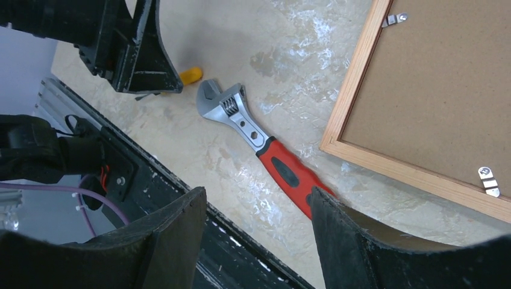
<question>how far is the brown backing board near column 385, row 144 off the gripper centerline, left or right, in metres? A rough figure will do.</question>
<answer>That's 0.11 metres right.</answer>
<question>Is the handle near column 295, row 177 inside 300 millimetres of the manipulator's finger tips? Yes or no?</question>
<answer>yes</answer>
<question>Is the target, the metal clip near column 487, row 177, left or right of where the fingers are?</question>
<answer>From what I can see, right.</answer>
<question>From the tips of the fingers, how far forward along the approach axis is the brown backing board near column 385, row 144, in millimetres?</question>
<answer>76 millimetres more.</answer>
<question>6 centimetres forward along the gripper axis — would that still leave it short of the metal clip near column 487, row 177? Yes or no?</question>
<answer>no</answer>
